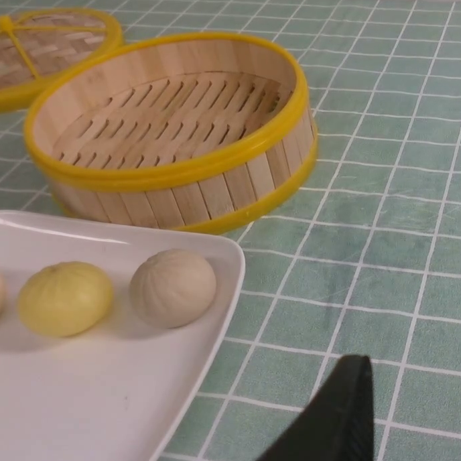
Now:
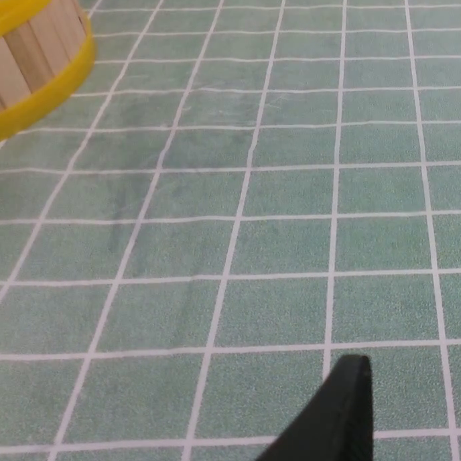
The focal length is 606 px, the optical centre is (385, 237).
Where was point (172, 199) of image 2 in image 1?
[368, 291]
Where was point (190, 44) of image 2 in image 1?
[389, 150]
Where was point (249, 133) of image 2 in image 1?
[429, 239]
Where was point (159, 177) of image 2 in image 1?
[360, 271]
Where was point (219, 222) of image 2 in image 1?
[401, 316]
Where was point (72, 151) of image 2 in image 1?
[299, 239]
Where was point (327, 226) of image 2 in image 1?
out of view
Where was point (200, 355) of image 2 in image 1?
[382, 426]
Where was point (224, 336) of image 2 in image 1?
[399, 414]
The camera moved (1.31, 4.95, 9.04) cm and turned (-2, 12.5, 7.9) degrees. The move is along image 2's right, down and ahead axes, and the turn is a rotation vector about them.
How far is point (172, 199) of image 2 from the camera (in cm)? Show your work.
Same point in image 1: (368, 291)
Lens distortion: small
Without the rotation = (368, 291) rotated by (2, -12.5, -7.9) degrees = (240, 282)
Disparity in y = 282 - 199 = 83 px
Pixels from centre = 282 - 237 = 45 px
Depth = (focal length × move down - pixels from centre × move ahead) / disparity = (606 × 4.95 - 45 × 9.04) / 83 = (2999.7 - 406.8) / 83 = 2592.9 / 83 = 31.2 cm
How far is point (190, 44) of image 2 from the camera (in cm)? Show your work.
Same point in image 1: (389, 150)
Lens distortion: small
Without the rotation = (389, 150) rotated by (2, -12.5, -7.9) degrees = (241, 135)
Disparity in y = 135 - 44 = 91 px
Pixels from centre = 135 - 237 = -102 px
Depth = (focal length × move down - pixels from centre × move ahead) / disparity = (606 × 4.95 - (-102) × 9.04) / 91 = (2999.7 - (-922.08)) / 91 = 3921.78 / 91 = 43.1 cm
